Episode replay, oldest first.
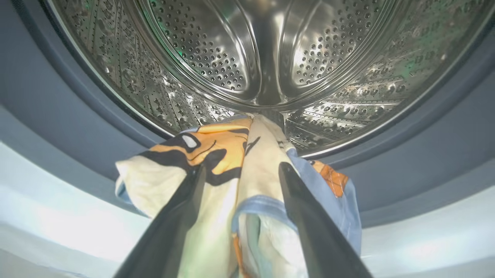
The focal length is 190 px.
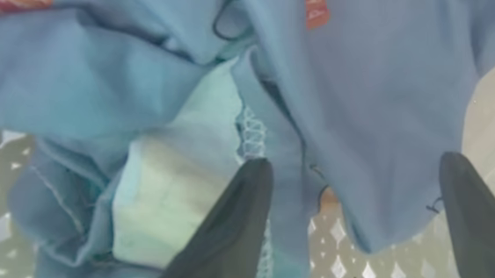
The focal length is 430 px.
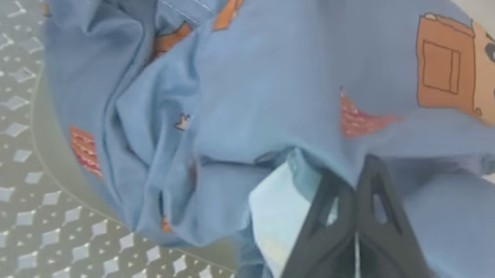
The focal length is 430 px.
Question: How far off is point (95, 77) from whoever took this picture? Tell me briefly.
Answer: Point (95, 77) sits about 0.161 m away.

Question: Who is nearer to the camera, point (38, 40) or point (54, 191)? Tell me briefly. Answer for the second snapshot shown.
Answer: That would be point (38, 40).

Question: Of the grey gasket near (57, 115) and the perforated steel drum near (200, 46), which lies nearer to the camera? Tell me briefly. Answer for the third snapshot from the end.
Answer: The grey gasket is closest.

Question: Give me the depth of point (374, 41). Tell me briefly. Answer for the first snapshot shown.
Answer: Looks like 0.338 m.

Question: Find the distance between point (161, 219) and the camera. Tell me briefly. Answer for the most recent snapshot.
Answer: Estimated at 0.163 m.

